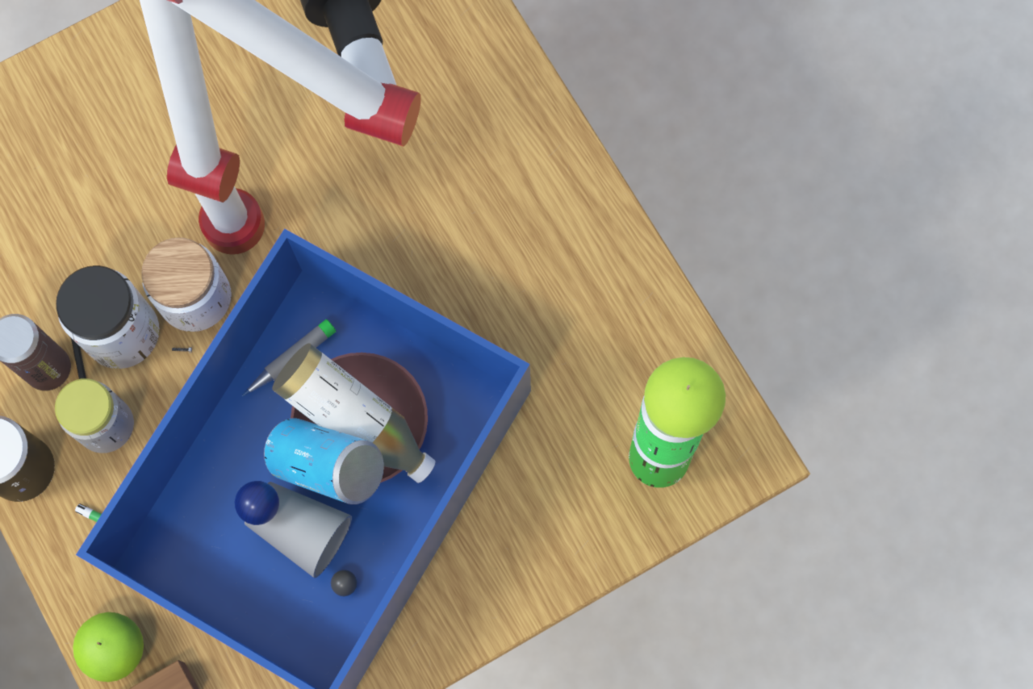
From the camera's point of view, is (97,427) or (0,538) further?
(0,538)

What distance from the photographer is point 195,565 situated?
1846 millimetres

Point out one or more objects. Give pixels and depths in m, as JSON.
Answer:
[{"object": "jar", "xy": [107, 316], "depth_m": 1.791}, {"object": "bottle", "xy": [349, 409], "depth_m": 1.755}]

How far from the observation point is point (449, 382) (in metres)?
1.89

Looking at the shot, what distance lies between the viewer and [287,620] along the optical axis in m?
1.83

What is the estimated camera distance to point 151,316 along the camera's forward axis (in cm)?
187.6

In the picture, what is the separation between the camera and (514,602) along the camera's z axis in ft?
6.01

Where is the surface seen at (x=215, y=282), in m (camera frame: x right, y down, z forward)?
(-0.324, -0.066, 1.844)

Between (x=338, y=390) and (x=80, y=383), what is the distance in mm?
281

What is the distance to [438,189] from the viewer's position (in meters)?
1.96

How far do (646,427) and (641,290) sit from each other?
0.31m

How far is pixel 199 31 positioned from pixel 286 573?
0.65m

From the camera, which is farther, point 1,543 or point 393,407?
point 1,543

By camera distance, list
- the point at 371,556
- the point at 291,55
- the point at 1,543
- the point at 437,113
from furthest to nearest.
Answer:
the point at 1,543 > the point at 437,113 > the point at 371,556 > the point at 291,55

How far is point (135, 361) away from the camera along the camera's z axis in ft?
6.21

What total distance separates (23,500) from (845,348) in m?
1.26

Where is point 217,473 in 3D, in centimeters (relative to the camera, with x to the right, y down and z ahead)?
(-32.6, 14.1, 187.1)

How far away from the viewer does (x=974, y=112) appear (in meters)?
2.66
